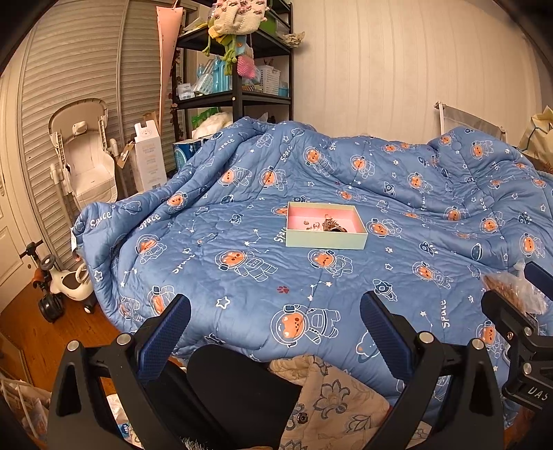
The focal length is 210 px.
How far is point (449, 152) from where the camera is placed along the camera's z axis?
2.164ft

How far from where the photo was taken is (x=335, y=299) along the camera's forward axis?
0.362 m

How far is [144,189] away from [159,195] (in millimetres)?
269

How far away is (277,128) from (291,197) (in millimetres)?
281

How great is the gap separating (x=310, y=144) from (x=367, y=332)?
0.679 meters

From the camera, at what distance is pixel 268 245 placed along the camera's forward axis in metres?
0.506

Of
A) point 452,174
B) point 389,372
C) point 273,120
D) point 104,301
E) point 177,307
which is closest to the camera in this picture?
point 177,307

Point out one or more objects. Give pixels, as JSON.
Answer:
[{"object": "pale green box", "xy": [326, 230]}]

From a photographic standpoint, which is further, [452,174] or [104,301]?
[452,174]

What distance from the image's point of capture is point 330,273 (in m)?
0.425

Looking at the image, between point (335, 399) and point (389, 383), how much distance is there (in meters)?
0.109

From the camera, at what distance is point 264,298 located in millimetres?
358

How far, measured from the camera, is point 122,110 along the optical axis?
1.142 metres

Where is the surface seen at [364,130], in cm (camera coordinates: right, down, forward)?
(66.3, -77.2, 136.4)

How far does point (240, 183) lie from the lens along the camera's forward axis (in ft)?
2.302

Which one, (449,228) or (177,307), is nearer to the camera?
(177,307)

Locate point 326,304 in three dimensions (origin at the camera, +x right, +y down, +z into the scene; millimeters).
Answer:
(88, 124, 350)

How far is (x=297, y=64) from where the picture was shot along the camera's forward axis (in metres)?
1.287
